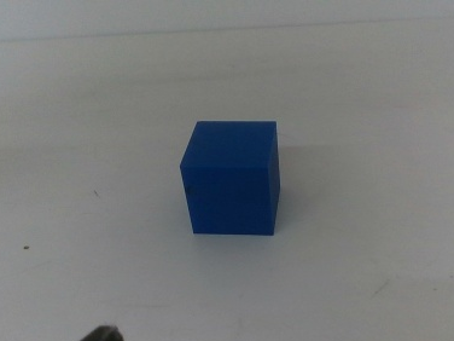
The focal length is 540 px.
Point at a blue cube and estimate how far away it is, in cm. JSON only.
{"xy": [231, 174], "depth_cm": 30.9}
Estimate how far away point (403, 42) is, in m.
0.550
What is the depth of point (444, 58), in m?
0.515
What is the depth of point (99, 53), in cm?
58.4
